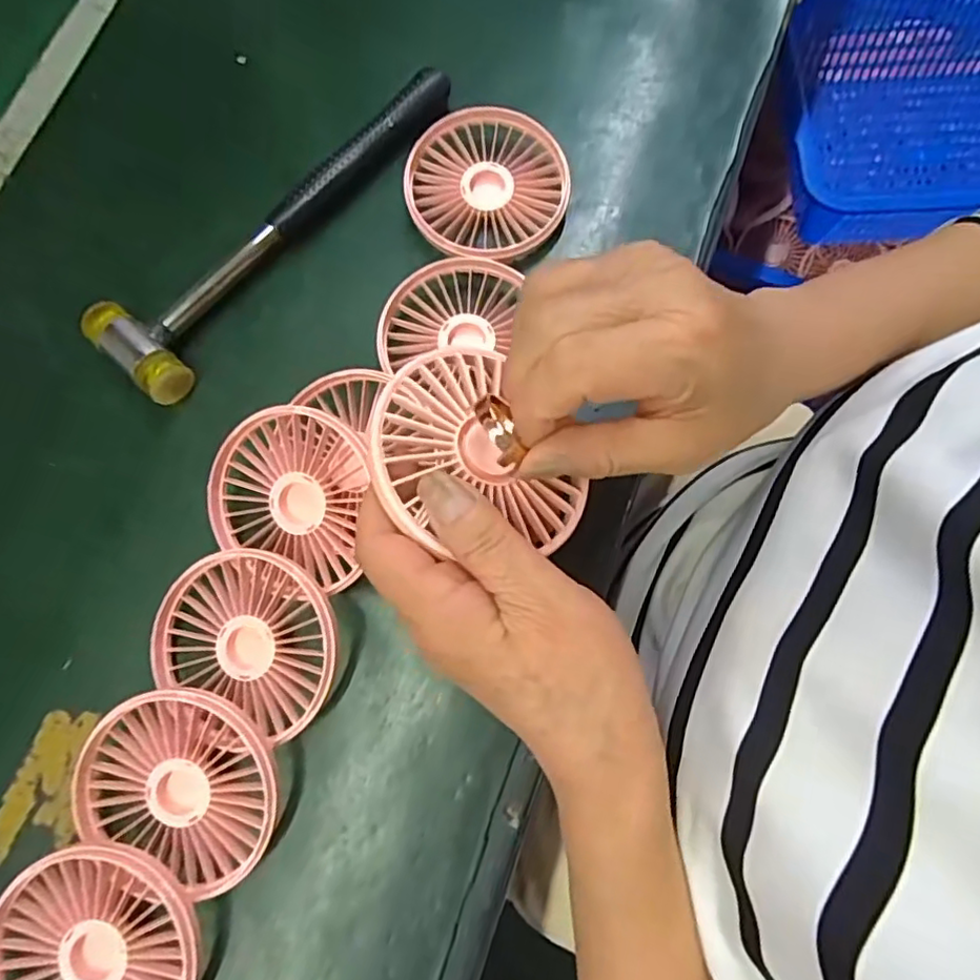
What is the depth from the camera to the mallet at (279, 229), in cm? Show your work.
Edge pixels: (437, 69), (134, 386)
Real span across the line of sight ≈ 24.0 cm
Apparent span = √((437 - 134)² + (386 - 69)²) = 439 px
Focal length ≈ 640 px
Distance from the camera = focal length × real span / apparent span = 640 × 24.0 / 439 = 35.0 cm
